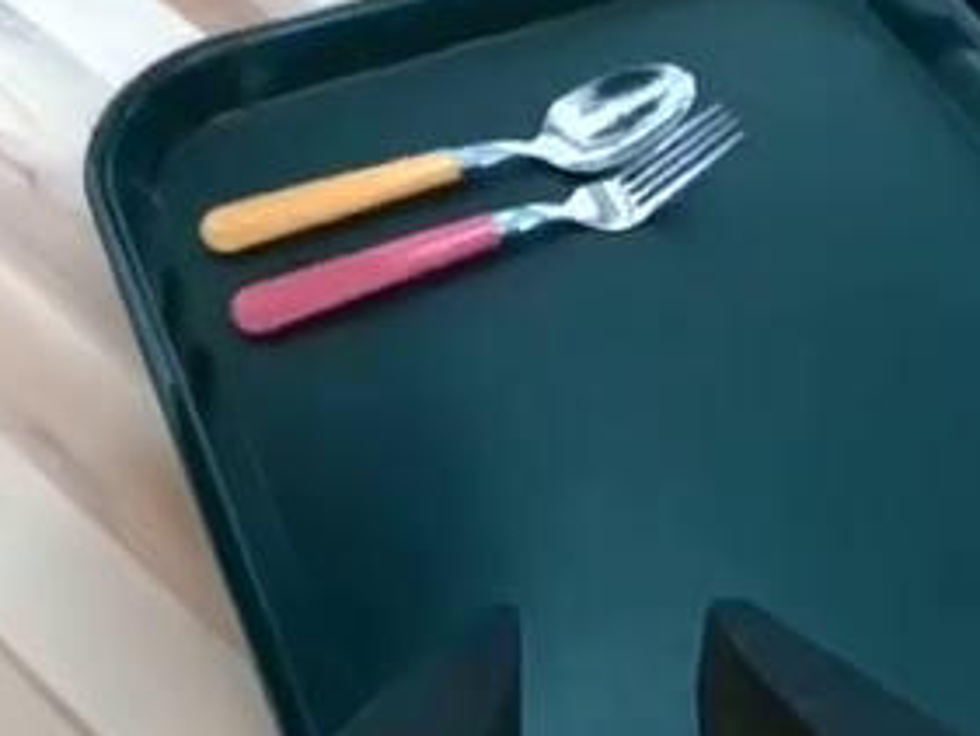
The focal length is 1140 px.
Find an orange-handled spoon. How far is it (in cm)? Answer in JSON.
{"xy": [423, 169], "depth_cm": 43.4}
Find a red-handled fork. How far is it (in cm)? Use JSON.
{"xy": [476, 238], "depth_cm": 42.1}
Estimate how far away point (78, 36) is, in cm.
47.3
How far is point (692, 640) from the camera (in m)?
0.354
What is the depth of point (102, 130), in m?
0.428
